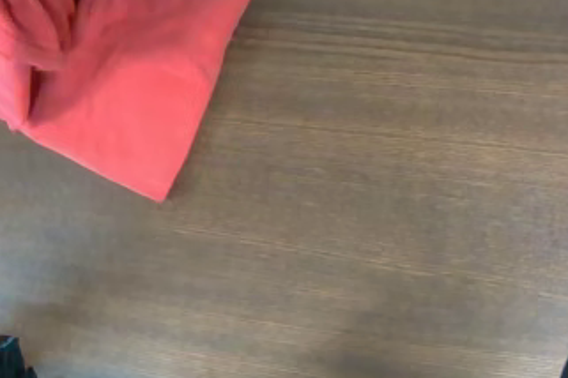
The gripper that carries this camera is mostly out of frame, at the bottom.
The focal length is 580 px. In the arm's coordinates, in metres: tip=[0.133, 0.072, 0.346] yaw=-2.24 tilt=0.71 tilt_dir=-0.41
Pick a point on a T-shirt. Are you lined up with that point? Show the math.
T-shirt: at (130, 66)
Spot straight below the gripper: (399, 323)
Offset right in the image ≈ -0.215 m
Offset up in the image ≈ 0.211 m
Image right, in the arm's axes = (cos(yaw), sin(yaw)) = (cos(-2.24), sin(-2.24)) = (-0.620, -0.784)
Image up, in the arm's axes = (-sin(yaw), cos(yaw)) = (0.784, -0.620)
Move = offset right * image right + offset up * image up = -0.215 * (-0.620, -0.784) + 0.211 * (0.784, -0.620) = (0.299, 0.038) m
Goal = tip + move = (0.133, 0.072) + (0.299, 0.038) = (0.432, 0.110) m
Distance to move = sqrt(0.299^2 + 0.038^2) = 0.301 m
Lined up (within 0.02 m)? 0.301 >= 0.02, so no
